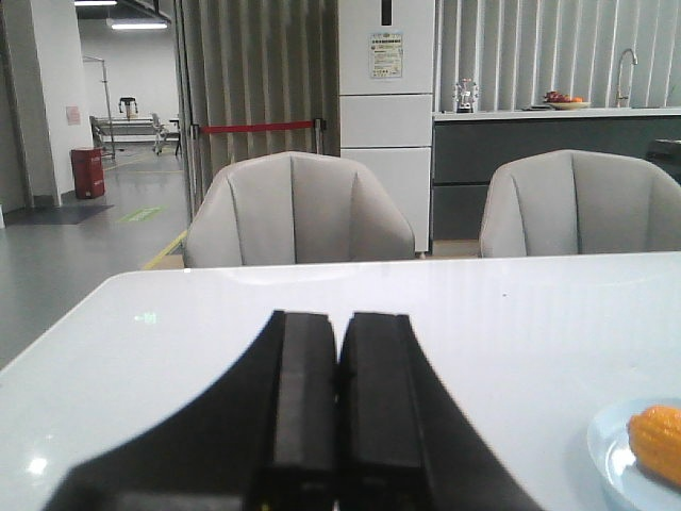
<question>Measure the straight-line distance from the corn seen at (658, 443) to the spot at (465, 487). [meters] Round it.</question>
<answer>0.40</answer>
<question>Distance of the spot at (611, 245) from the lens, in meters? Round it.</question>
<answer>1.10</answer>
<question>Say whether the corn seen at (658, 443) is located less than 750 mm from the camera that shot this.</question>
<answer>yes</answer>
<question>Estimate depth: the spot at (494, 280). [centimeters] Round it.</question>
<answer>82</answer>
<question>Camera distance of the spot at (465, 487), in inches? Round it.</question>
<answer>3</answer>
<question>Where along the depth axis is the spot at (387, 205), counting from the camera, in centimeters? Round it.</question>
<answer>114</answer>
